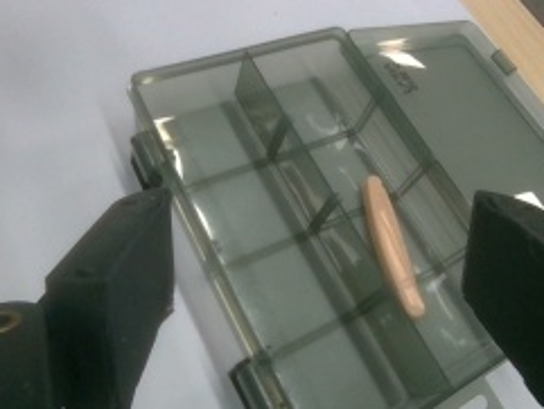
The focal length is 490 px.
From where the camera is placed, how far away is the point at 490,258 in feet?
0.294

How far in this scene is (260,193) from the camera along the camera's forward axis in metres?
0.270

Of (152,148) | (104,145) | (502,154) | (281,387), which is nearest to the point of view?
(281,387)

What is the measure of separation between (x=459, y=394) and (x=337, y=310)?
0.068 m

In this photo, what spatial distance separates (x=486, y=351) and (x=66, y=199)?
0.748ft

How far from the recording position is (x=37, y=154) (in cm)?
25.2

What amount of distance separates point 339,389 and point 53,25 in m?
0.261

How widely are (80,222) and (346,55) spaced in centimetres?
17.8

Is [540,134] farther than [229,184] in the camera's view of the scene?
Yes

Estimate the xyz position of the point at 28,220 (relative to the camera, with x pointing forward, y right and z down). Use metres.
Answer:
(0.235, -0.117, 0.007)

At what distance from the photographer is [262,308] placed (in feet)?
0.793

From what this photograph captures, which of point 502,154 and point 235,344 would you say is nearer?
point 235,344

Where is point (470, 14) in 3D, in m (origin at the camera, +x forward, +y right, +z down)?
(0.393, 0.162, -0.155)

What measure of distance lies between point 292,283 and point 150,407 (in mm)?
87

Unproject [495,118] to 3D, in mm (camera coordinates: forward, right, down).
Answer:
(331, 152, -59)

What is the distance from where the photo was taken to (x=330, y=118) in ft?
0.999

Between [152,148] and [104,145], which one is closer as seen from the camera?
[152,148]

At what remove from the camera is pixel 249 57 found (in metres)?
0.260

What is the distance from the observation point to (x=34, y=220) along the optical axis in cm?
23.6

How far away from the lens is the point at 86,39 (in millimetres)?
293

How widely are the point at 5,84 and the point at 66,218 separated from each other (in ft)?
0.294

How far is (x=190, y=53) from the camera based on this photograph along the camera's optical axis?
0.307m

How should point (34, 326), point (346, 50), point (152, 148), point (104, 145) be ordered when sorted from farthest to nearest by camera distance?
point (346, 50), point (104, 145), point (152, 148), point (34, 326)
